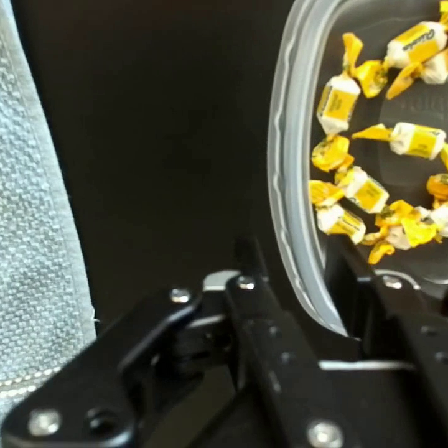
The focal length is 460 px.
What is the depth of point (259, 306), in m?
0.11
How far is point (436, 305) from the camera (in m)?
0.13
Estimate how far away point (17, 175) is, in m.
0.22
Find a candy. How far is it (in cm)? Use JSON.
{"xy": [329, 153], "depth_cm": 22.3}
